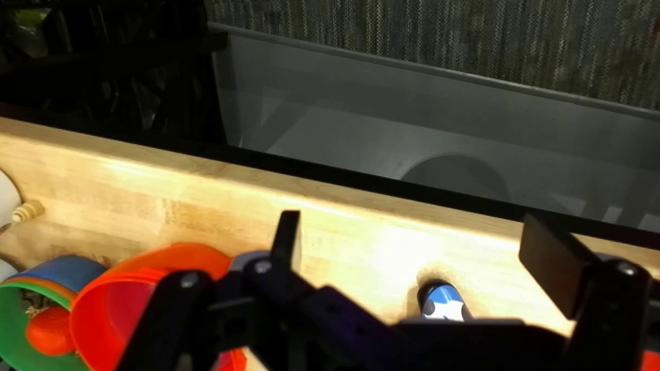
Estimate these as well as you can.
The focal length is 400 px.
Say which is more distant from the camera: the spot at pixel (445, 229) or the spot at pixel (422, 154).
The spot at pixel (422, 154)
How distant is the spot at pixel (583, 99) from the spot at pixel (414, 5) (mm)?
553 mm
From the camera's point of view, is the spot at pixel (15, 129) more than 570 mm away?
No
Quick one: depth of the spot at pixel (583, 99) (mm)?
1134 mm
For this image, determine the depth of the spot at pixel (414, 5). Measure in mm.
1120 mm
Estimate, in the real 3D scene, the distance from the spot at pixel (559, 328) to the spot at pixel (15, 129). Measure in mm.
515 mm
Do you think the spot at pixel (555, 53) or the spot at pixel (559, 328) is closer to the camera?
The spot at pixel (559, 328)
Estimate the distance that separates the spot at pixel (445, 229) and the spot at pixel (555, 53). Measure in mm.
1025 mm
